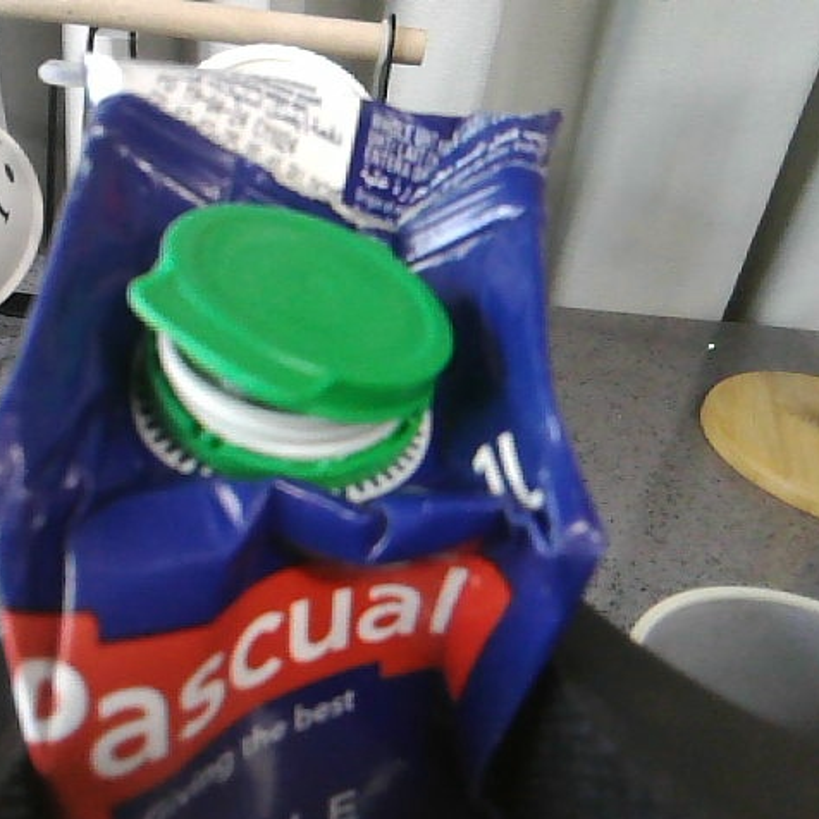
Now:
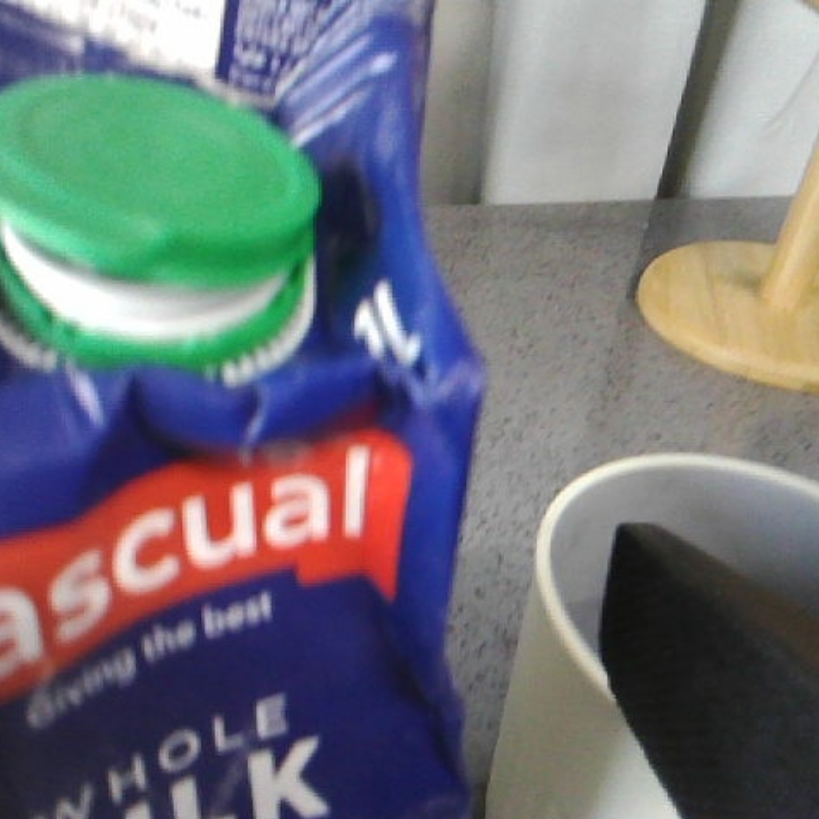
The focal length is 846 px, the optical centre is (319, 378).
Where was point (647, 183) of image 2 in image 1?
[716, 304]
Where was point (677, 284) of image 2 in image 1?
[742, 409]
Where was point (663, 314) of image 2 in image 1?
[727, 437]
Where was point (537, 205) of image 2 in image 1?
[603, 314]
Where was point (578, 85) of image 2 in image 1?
[656, 204]
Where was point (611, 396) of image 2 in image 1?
[670, 514]
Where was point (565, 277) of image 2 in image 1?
[628, 389]
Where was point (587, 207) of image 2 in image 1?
[653, 322]
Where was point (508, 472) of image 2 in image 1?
hidden
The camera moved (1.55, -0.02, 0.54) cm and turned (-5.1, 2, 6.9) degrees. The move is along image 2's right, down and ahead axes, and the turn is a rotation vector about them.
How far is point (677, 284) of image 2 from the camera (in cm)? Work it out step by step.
In image 1: (742, 409)
Lens distortion: small
Without the rotation = (742, 409) rotated by (5.1, -2, -6.9) degrees = (703, 285)
Disparity in x = 703 - 677 = 26 px
Pixels from centre = 703 - 319 = 384 px
Depth = (focal length * move right - pixels from centre * move ahead) / disparity = (846 * 1.55 - 384 * 0.54) / 26 = (1311.3 - 207.36) / 26 = 1103.94 / 26 = 42.5 cm
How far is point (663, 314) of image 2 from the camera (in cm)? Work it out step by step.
In image 1: (727, 437)
Lens distortion: small
Without the rotation = (727, 437) rotated by (5.1, -2, -6.9) degrees = (691, 315)
Disparity in x = 691 - 663 = 28 px
Pixels from centre = 691 - 319 = 372 px
Depth = (focal length * move right - pixels from centre * move ahead) / disparity = (846 * 1.55 - 372 * 0.54) / 28 = (1311.3 - 200.88) / 28 = 1110.42 / 28 = 39.7 cm
